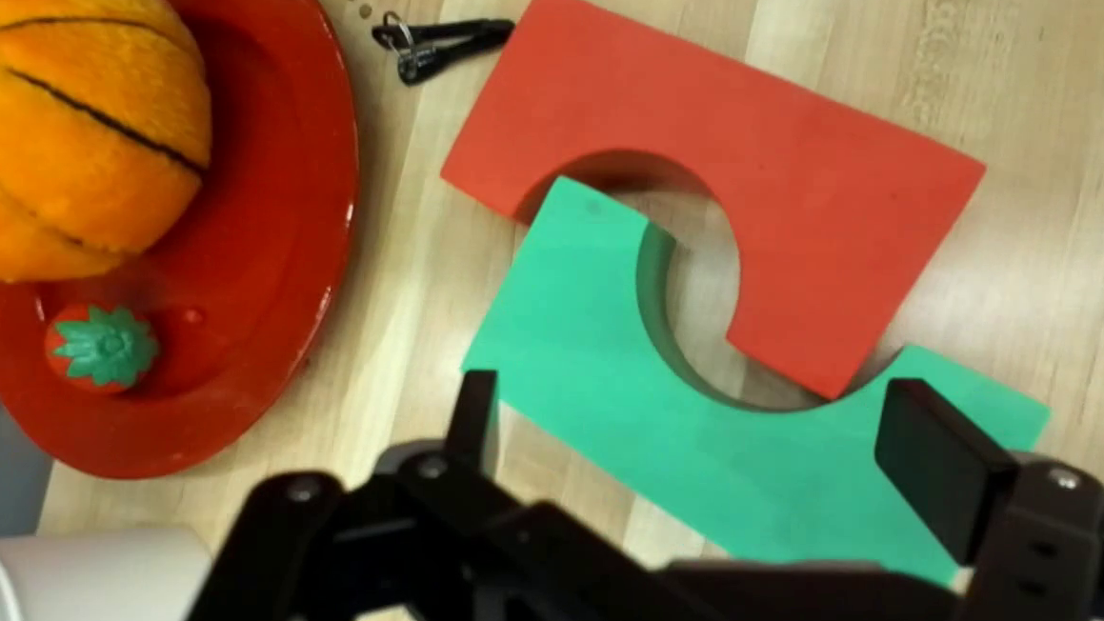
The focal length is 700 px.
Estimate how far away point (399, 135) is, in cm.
30.5
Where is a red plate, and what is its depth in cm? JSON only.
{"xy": [239, 390], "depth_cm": 30.3}
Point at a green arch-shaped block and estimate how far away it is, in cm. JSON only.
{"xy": [610, 370], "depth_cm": 21.3}
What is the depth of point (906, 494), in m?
0.148
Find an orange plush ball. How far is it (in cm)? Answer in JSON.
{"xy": [76, 122], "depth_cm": 26.0}
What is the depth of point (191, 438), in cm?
30.6
